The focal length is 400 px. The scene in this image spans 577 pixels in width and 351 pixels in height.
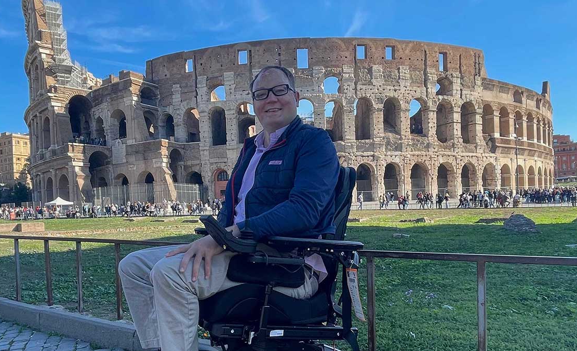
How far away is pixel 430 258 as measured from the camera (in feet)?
6.80

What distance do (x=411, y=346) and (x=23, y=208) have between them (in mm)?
41441

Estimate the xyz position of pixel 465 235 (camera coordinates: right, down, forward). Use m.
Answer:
(4.71, 1.60, 10.44)

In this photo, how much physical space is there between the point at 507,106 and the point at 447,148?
884 centimetres

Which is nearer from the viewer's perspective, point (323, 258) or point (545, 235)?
point (323, 258)

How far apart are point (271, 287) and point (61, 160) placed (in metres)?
37.4

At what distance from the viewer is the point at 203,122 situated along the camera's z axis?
34302 mm

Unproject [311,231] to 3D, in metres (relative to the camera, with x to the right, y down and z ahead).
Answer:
(0.11, 0.27, 1.89)

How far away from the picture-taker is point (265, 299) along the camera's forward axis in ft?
5.67

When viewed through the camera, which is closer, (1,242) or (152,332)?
(152,332)

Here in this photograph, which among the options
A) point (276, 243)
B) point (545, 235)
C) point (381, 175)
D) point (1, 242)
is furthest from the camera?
point (381, 175)

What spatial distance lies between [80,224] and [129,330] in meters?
19.8

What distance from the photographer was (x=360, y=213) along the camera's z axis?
22.4 metres

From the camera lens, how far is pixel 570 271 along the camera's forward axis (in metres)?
5.66

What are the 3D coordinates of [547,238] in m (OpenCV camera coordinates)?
(6.21, 1.50, 9.34)

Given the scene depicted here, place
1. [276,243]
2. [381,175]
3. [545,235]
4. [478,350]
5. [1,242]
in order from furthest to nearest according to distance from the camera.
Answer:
[381,175]
[1,242]
[545,235]
[478,350]
[276,243]

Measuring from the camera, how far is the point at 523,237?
948 centimetres

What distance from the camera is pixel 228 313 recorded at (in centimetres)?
172

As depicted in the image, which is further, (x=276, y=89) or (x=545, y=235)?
(x=545, y=235)

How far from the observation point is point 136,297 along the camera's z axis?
6.51ft

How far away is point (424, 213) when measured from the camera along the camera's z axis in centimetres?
2135

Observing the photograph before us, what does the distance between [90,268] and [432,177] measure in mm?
30743

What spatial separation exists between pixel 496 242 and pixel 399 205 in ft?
63.1
